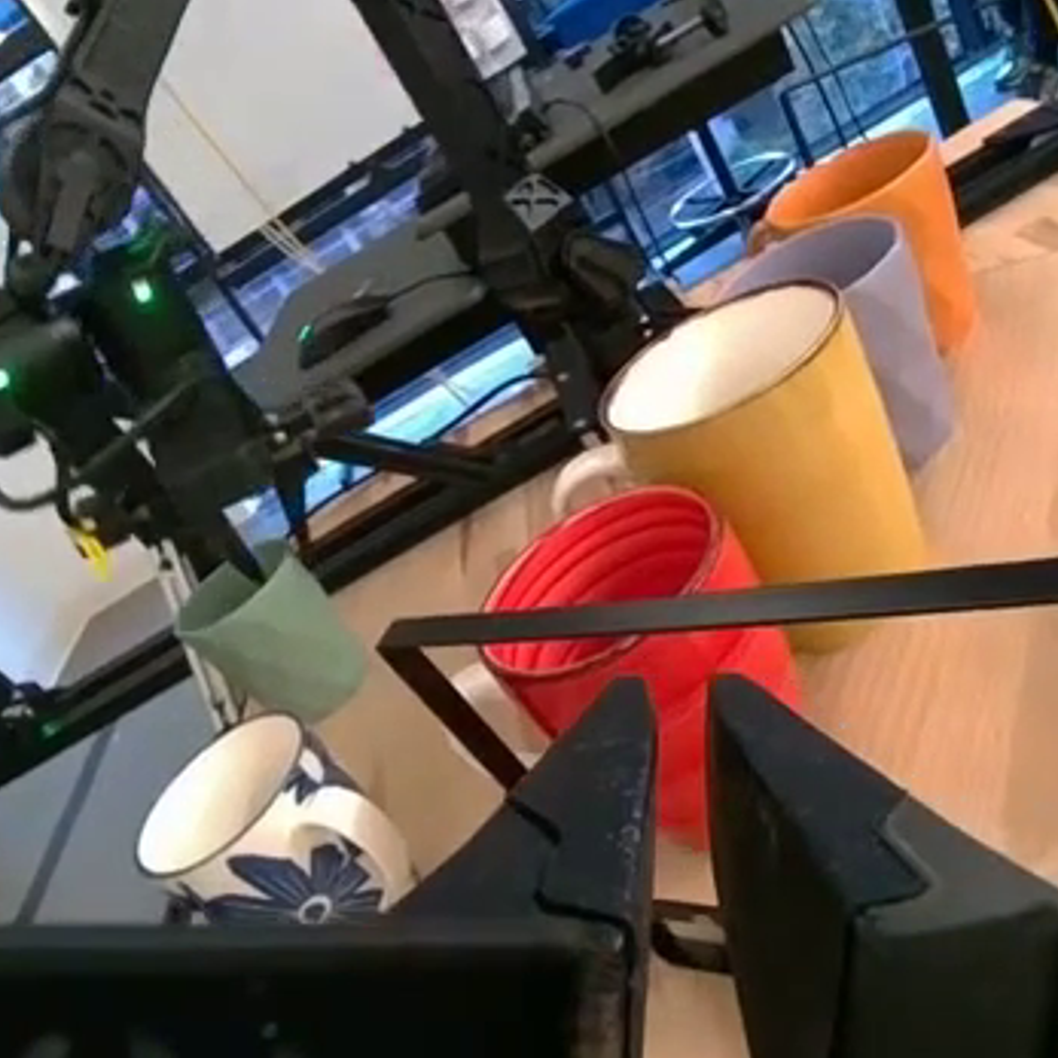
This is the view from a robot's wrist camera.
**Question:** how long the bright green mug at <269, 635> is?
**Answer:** 5 inches

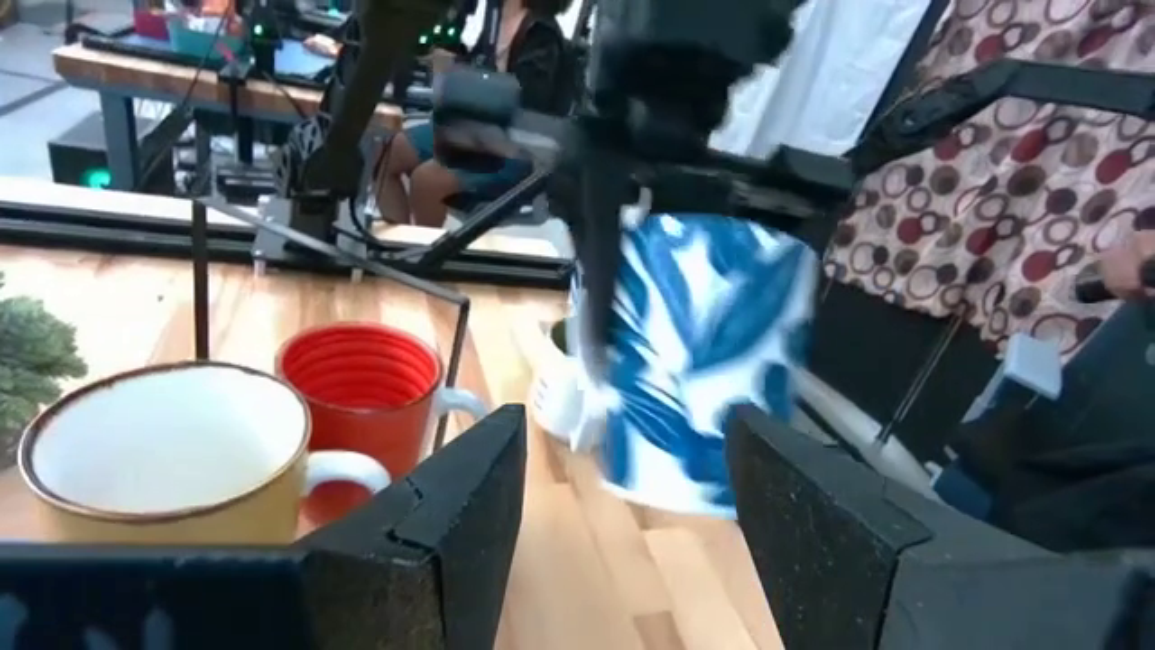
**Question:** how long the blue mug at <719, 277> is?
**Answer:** 4 inches

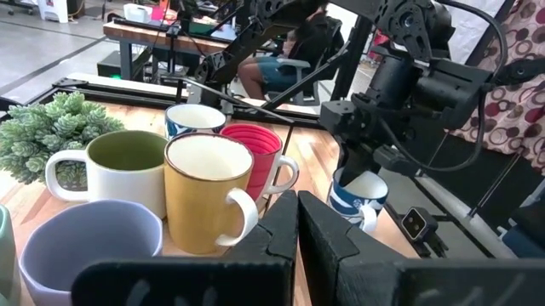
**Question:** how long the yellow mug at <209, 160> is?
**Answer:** 5 inches

